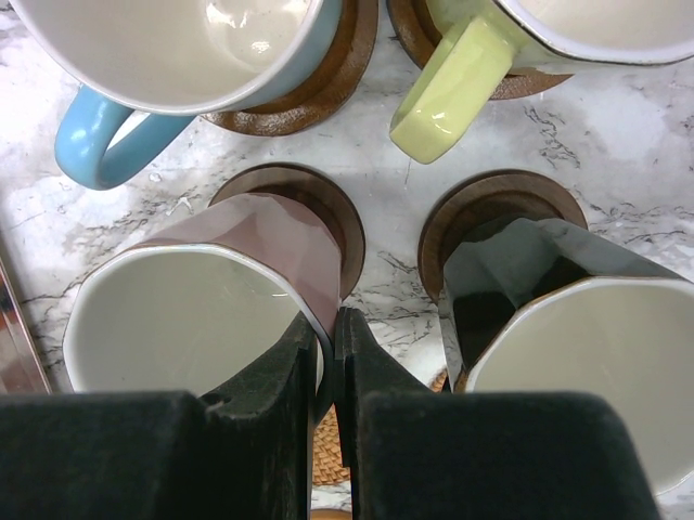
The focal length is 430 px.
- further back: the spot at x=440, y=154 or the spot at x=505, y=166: The spot at x=505, y=166
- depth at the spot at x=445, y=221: 22 cm
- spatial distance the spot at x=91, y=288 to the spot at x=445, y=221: 16 cm
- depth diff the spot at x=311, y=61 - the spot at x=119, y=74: 3 cm
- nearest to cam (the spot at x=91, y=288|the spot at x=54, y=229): The spot at x=91, y=288
